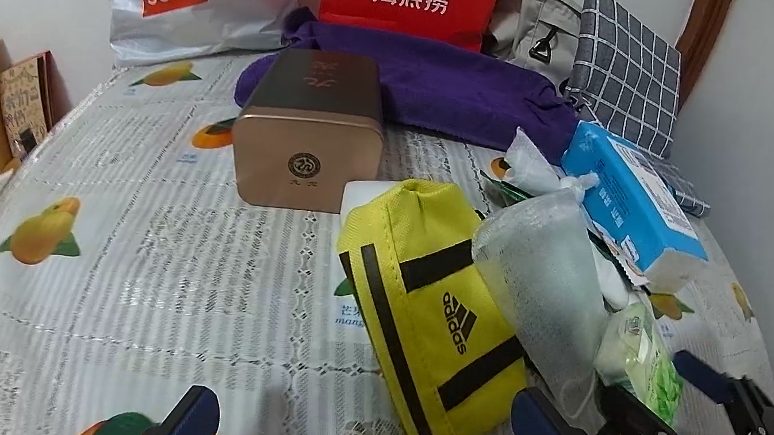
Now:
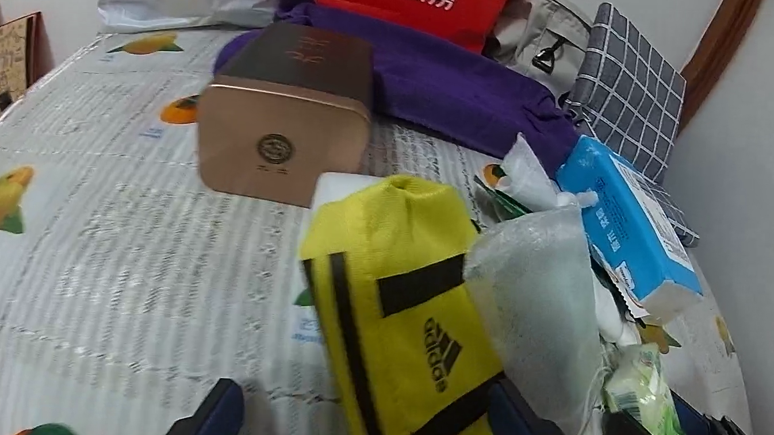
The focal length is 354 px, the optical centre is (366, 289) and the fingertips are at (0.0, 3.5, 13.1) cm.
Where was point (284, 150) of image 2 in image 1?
[312, 166]
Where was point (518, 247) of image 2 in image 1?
[516, 229]
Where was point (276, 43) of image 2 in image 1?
[291, 70]
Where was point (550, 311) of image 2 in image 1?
[552, 283]
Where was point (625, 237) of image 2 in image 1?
[627, 212]
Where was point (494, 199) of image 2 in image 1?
[501, 189]
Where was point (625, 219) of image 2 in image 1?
[626, 196]
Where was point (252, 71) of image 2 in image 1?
[275, 100]
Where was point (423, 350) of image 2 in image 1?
[443, 319]
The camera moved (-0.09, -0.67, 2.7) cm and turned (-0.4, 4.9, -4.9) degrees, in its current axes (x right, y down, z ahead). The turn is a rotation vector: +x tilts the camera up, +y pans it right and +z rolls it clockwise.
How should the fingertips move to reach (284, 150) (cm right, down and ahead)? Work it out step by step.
Match in image 1: (312, 166)
Lens distortion: small
Corrected for the turn = (312, 166) rotated by (0.4, -4.9, 4.9) degrees = (291, 156)
Parallax in x = 291 - 284 = 7 px, too small to triangulate
Depth by eye ≈ 15.2 cm
Right of the camera ≈ -3.8 cm
Down from the camera ≈ -6.4 cm
From the fingertips = (right, down, depth) - fingertips = (-3.8, -6.4, 15.2) - (0.0, 3.5, 13.1) = (-3.8, -9.9, 2.1) cm
Would closing now pinch that exact spot? no
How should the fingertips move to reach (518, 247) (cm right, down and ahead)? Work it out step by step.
Match in image 1: (516, 229)
Lens distortion: too large to triangulate
Depth by eye ≈ 12.9 cm
Right of the camera ≈ 6.0 cm
Down from the camera ≈ -1.6 cm
From the fingertips = (right, down, depth) - fingertips = (6.0, -1.6, 12.9) - (0.0, 3.5, 13.1) = (6.0, -5.1, -0.2) cm
Would closing now pinch that exact spot? no
